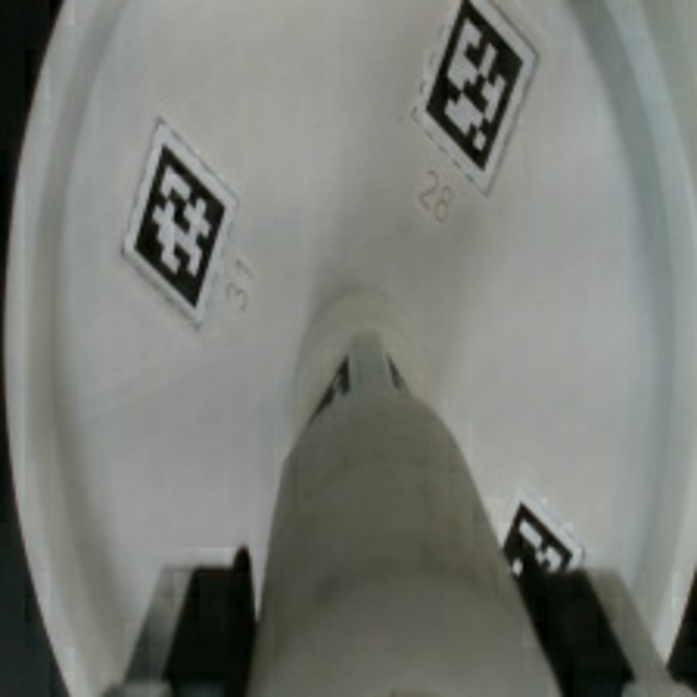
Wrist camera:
**what depth is the disc at <281, 188> at
Use m. Roughly is fine. Reply in plain English.**
About 0.14 m from the camera.

**Tell me the distance from the camera to the spot at pixel <555, 636>. Use m. Roughly is fine. Reply in plain English.**
0.08 m, roughly.

**How much is the distance from the disc at <281, 188> to the spot at pixel <555, 636> (m)? Roughly is fine. Reply in plain English.**
About 0.10 m apart.

**is the spot at pixel <116, 138> closer than 0.2 m to the camera**
Yes

